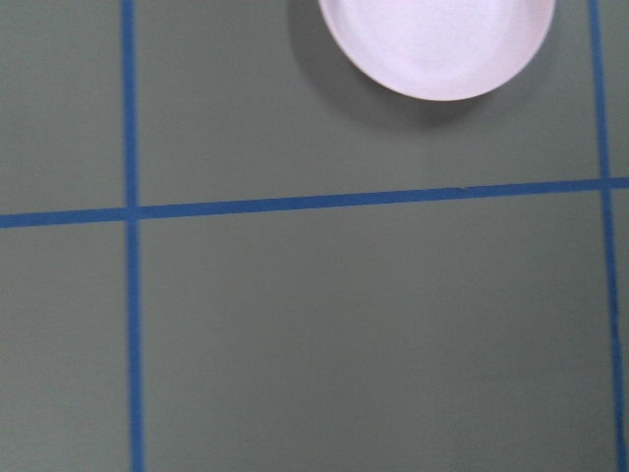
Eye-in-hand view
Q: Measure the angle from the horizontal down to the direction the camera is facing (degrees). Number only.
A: 83
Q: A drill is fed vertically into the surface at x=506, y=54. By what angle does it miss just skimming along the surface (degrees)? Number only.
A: 51
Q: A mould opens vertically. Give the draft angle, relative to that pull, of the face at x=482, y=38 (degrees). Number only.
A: 83
